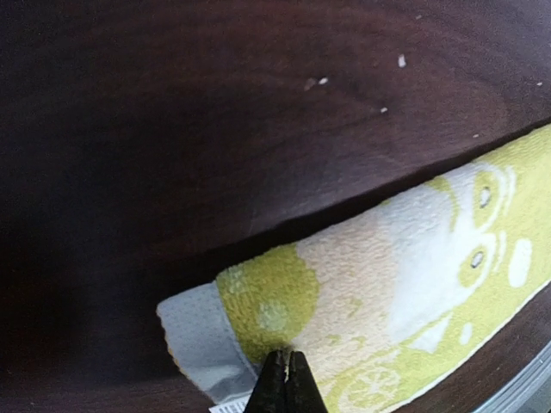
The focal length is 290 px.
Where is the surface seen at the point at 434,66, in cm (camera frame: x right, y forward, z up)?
(6.1, 9.5, 6.0)

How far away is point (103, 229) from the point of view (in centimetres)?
7.7

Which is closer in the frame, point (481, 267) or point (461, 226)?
point (461, 226)

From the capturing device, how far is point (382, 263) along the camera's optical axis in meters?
0.094

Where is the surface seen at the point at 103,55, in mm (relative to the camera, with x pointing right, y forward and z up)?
(-52, 64, 47)

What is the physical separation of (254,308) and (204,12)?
0.090m

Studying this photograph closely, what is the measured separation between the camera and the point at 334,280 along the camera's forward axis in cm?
8.9

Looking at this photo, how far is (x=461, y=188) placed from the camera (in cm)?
10.1

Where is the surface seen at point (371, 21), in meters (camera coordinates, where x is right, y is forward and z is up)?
(0.031, 0.084, 0.069)

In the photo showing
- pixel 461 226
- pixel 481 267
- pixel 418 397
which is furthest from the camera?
pixel 418 397

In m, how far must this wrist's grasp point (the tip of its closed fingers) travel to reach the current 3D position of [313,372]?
0.016

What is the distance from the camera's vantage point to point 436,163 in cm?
10.5

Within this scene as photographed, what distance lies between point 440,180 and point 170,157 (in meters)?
0.097

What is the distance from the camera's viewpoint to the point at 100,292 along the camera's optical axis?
0.265ft

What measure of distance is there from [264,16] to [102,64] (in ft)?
0.167

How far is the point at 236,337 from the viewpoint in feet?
0.266

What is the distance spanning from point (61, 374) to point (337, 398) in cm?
12.1

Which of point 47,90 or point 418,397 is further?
point 418,397

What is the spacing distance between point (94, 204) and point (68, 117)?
0.028 meters

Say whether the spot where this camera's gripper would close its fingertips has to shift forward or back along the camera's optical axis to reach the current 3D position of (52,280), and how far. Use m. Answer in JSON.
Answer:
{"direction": "back", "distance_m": 0.018}

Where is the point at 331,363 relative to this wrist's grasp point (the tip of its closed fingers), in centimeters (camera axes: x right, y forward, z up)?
(1.8, 1.0, -0.6)

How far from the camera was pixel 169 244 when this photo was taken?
0.084 metres

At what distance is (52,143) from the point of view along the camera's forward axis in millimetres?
66

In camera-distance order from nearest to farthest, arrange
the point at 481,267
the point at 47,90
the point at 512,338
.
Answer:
1. the point at 47,90
2. the point at 481,267
3. the point at 512,338

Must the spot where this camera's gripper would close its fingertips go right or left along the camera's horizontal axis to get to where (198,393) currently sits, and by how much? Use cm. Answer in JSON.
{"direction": "left", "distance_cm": 3.6}

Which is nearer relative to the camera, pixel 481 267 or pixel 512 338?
pixel 481 267

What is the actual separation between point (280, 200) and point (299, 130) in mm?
23
